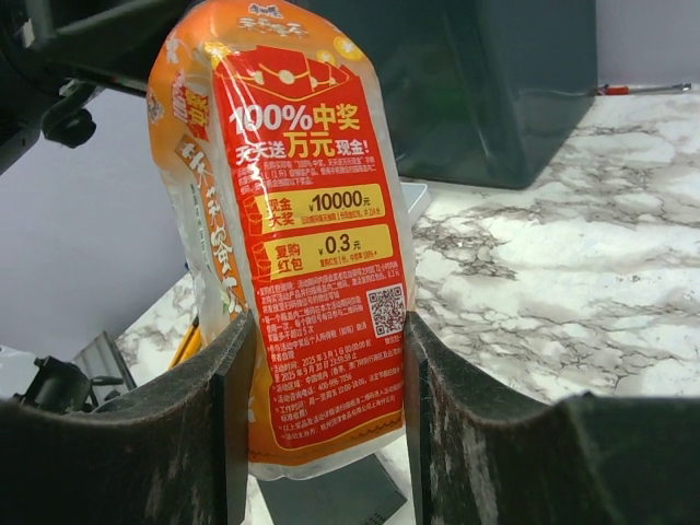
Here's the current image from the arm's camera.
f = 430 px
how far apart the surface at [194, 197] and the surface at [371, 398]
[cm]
approx. 9.1 centimetres

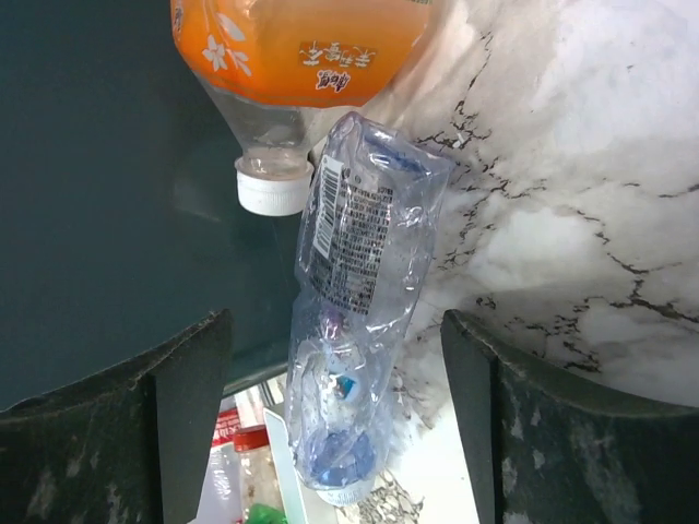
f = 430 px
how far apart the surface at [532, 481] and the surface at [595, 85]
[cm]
approx. 8.3 centimetres

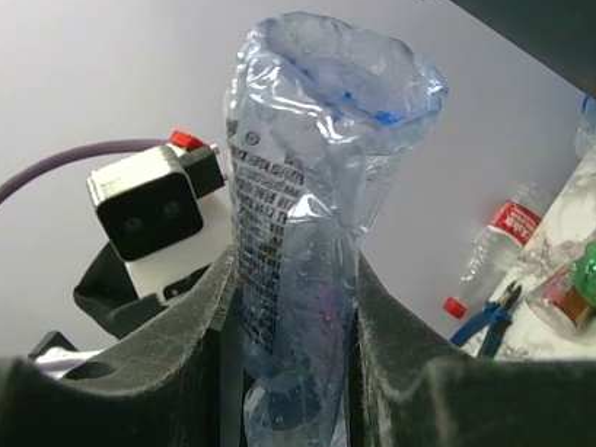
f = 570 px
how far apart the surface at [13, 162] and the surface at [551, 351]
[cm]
approx. 72.8 centimetres

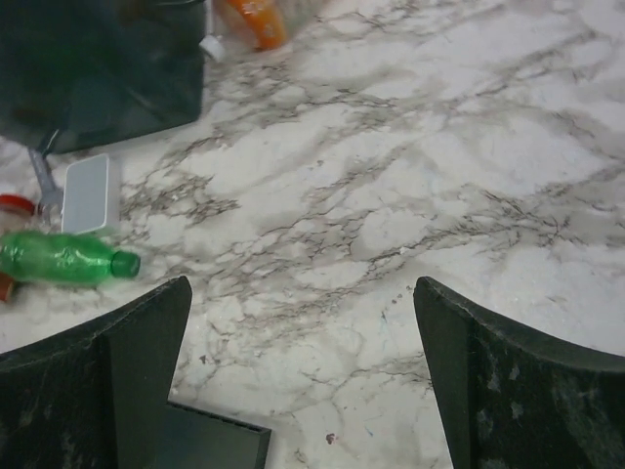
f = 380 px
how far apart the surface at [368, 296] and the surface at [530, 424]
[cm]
approx. 30.3 centimetres

